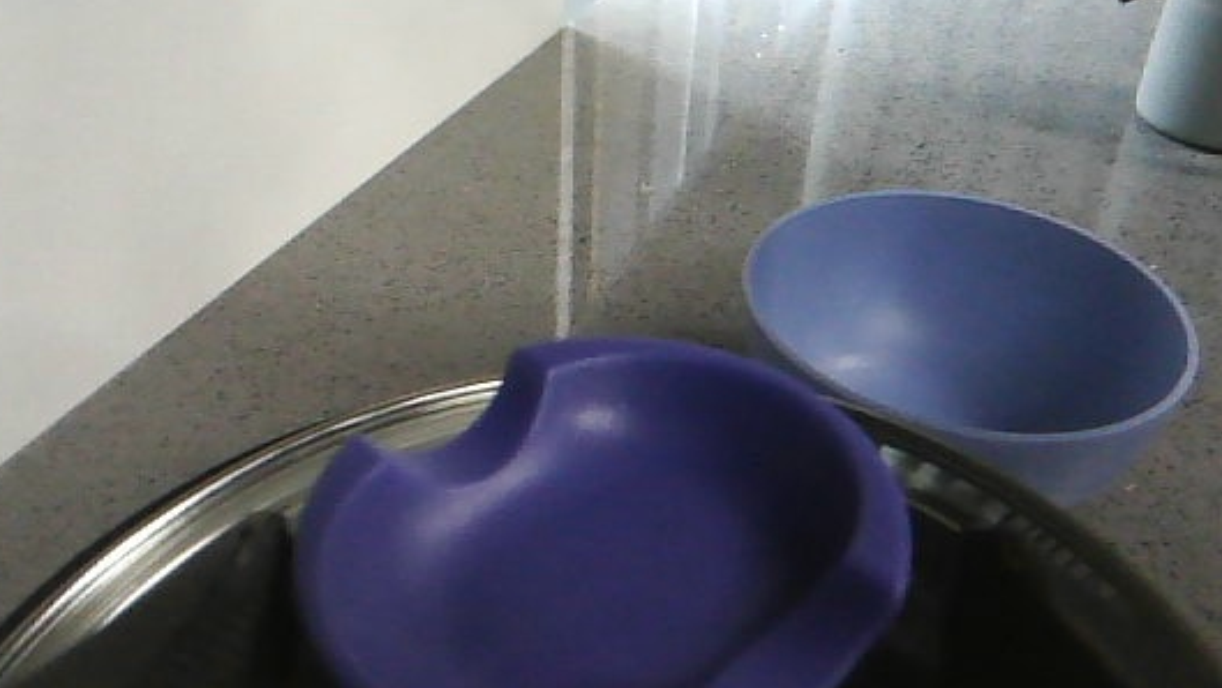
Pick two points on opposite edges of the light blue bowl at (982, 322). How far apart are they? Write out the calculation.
Real span ≈ 15.3 cm
Edges: (775, 224), (1168, 414)
Apparent span = √((1168 − 775)² + (414 − 224)²) = 437 px
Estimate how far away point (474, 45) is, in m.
0.647
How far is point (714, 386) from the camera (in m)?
0.134
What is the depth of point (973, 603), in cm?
10.9
